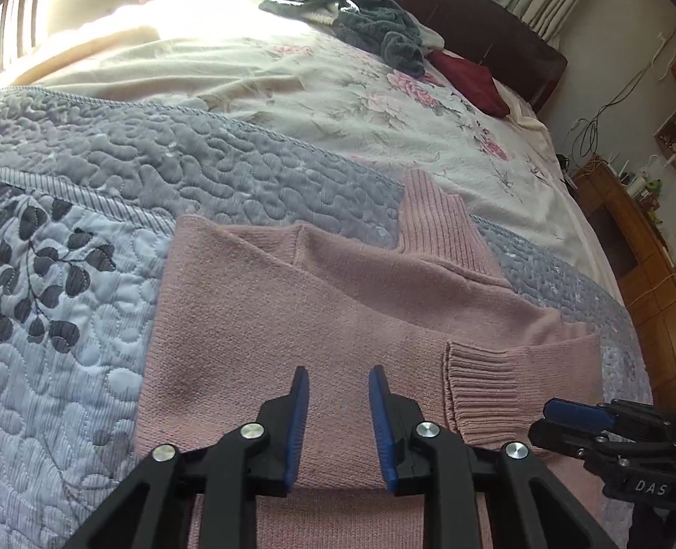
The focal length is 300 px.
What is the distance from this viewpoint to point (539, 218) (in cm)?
50.6

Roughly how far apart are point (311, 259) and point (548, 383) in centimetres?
29.1

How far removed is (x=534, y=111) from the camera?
1243mm

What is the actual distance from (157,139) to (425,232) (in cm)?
28.4

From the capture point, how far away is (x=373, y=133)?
39.5 centimetres

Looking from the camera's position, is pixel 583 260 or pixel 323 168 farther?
pixel 583 260

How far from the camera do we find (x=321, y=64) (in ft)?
1.581

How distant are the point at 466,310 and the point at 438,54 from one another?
44.21 inches

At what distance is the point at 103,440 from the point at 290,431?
12.1cm

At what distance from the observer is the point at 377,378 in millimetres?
110

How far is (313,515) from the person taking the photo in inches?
4.93

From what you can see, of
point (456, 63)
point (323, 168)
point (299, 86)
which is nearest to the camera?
point (323, 168)

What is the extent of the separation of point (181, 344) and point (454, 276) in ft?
0.798

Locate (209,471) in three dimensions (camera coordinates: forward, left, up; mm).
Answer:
(56, 32, -48)

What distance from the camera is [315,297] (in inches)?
8.05

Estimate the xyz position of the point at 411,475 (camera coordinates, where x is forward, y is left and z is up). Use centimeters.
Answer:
(6.2, -1.9, -5.1)

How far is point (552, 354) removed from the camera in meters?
0.279

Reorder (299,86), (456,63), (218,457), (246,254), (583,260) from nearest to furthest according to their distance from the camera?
(218,457), (246,254), (299,86), (583,260), (456,63)

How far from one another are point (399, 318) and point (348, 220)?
0.109 m

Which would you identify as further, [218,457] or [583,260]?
[583,260]

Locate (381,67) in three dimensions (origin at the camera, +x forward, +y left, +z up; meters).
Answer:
(0.613, -0.109, 0.525)

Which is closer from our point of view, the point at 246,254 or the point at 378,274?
the point at 246,254

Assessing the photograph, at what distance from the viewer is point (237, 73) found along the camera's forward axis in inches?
13.51
